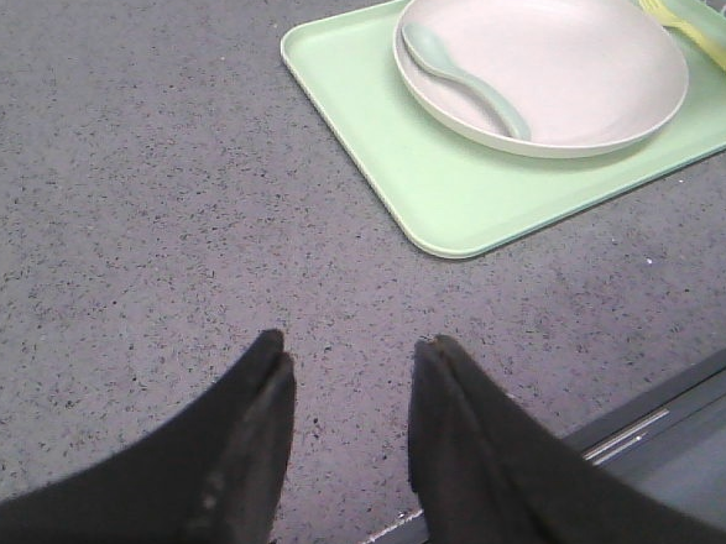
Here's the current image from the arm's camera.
The spot at (x=337, y=34) or the spot at (x=476, y=203), farther from camera? Answer in JSON.
Answer: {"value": "spot at (x=337, y=34)"}
Which is the far one, the spot at (x=679, y=223) or the spot at (x=20, y=323)? Answer in JSON.
Answer: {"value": "spot at (x=679, y=223)"}
Please estimate how far the spot at (x=337, y=34) lies from the spot at (x=476, y=203). Report lengths in m. Round it. Answer in JSON.
Answer: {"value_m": 0.21}
Taking depth into account, what's the distance between the spot at (x=679, y=223) and the spot at (x=50, y=433) in m? Round it. Answer in JSON.
Answer: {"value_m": 0.39}
distance camera the spot at (x=43, y=151)
Report lengths in m. Round it. Answer in JSON.
Answer: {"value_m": 0.43}
which one closer to camera, the spot at (x=387, y=212) or the spot at (x=50, y=433)? Answer in JSON.
Answer: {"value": "spot at (x=50, y=433)"}
